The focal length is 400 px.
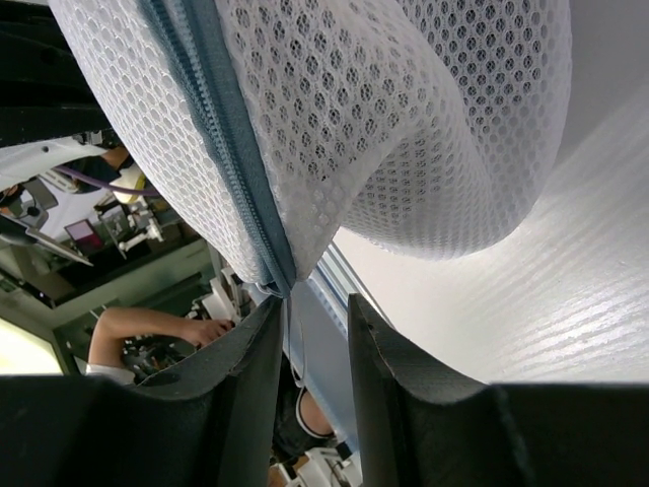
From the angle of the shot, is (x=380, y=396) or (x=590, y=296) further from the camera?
(x=590, y=296)

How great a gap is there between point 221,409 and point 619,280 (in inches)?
6.63

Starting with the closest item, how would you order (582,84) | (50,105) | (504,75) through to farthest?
(504,75) → (582,84) → (50,105)

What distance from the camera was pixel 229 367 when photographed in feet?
0.261

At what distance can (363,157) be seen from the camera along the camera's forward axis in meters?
0.087

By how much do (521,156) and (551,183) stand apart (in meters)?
0.055

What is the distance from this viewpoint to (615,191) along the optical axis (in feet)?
0.474

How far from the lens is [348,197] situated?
9.3cm

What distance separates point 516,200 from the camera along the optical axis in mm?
130

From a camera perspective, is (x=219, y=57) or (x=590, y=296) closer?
(x=219, y=57)

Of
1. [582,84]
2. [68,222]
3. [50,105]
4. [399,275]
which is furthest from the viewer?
[68,222]

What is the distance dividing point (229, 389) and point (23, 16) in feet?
0.803

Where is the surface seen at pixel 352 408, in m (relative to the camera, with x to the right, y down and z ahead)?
(0.045, 0.257, 0.630)

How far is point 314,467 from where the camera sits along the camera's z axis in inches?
39.85

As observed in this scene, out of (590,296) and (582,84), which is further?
(590,296)

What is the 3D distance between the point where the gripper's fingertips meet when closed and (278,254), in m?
0.053

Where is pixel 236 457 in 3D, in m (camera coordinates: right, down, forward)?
(-0.016, 0.037, 0.070)

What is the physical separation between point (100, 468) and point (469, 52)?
0.403 ft

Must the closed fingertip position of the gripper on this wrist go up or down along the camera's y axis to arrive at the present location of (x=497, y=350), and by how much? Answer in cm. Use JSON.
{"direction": "down", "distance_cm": 4.5}

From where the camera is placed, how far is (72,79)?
0.669 feet

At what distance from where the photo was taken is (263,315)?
0.116 metres

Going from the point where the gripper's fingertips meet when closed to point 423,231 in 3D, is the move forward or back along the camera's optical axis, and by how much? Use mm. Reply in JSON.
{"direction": "back", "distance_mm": 26}

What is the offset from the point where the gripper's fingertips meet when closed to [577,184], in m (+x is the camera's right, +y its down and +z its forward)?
(0.104, -0.045, 0.006)

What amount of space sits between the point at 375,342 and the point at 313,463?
1.069 m

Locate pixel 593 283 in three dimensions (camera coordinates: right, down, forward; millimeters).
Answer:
(116, 16, 170)

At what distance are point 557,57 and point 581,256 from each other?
0.094 metres

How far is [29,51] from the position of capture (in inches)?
7.43
